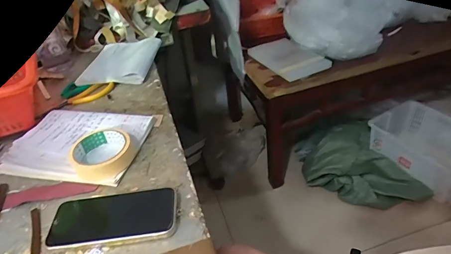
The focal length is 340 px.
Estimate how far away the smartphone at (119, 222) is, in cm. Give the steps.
Edges: (49, 228), (176, 211)
Actual size across the line of sight: about 16.3 cm
Apparent size = sqrt((176 - 49)^2 + (228 - 211)^2) = 128 px
Distance from the camera = focal length * actual size / apparent size = 340 * 16.3 / 128 = 43.3 cm
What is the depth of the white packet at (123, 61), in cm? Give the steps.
Edges: (75, 84), (160, 39)
Actual size across the line of sight: about 23.0 cm
Apparent size = sqrt((160 - 75)^2 + (84 - 39)^2) = 96 px
Distance from the camera = focal length * actual size / apparent size = 340 * 23.0 / 96 = 81.5 cm
